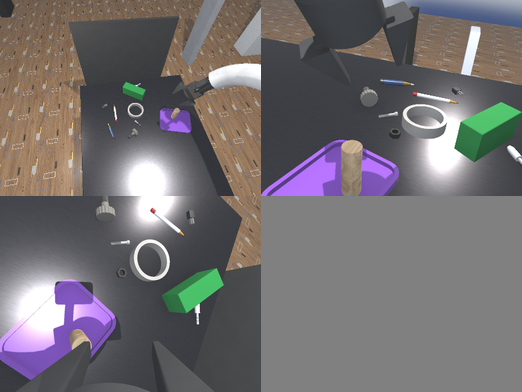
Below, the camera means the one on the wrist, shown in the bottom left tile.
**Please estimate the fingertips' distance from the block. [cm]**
25.3cm

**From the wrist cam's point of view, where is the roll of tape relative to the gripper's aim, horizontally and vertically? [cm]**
right by 8.3cm; up by 6.4cm

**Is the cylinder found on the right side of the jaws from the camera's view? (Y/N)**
N

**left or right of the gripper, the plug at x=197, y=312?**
right

